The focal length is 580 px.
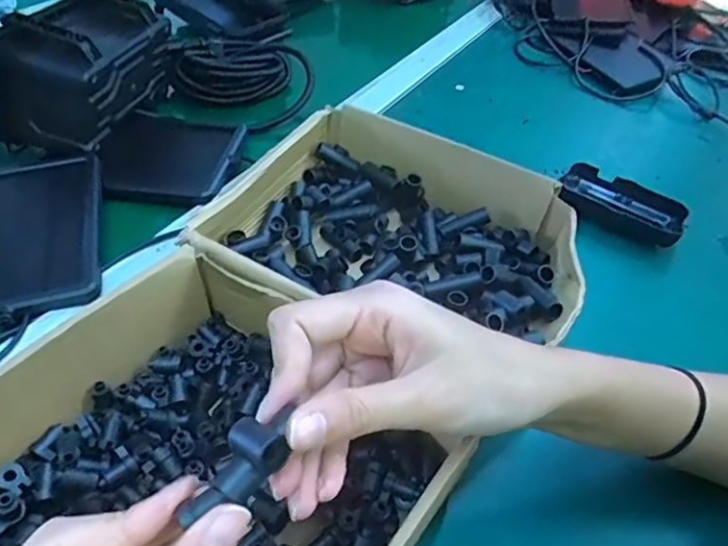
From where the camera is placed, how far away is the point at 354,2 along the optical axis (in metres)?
0.96

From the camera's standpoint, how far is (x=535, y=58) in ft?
2.46

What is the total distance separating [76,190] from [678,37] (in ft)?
2.60

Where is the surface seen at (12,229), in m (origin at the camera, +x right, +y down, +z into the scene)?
(-0.265, -0.033, 0.439)

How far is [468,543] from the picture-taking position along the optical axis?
0.32 meters

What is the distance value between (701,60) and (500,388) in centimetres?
72.1

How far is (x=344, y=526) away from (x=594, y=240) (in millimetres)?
363

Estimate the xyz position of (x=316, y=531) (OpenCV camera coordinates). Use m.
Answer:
(-0.024, 0.132, 0.295)

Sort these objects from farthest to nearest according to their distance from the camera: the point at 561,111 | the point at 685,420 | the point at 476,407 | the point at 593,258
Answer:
the point at 561,111
the point at 593,258
the point at 685,420
the point at 476,407

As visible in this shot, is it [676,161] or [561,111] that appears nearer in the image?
[676,161]

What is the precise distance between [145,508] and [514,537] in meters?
0.22

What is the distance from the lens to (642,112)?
67.2 cm

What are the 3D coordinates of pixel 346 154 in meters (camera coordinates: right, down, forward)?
(-0.015, -0.104, 0.507)

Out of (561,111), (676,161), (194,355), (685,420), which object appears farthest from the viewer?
(561,111)

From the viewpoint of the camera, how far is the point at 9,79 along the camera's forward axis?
465mm

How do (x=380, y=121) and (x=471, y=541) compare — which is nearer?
(x=471, y=541)

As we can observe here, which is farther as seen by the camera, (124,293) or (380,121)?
(380,121)

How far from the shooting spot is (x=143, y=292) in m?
0.33

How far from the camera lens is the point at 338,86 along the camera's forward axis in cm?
105.5

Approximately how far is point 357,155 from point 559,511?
1.046ft

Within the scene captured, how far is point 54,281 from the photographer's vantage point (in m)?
0.40

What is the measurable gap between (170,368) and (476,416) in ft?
0.64

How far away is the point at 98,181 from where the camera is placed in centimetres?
47.5
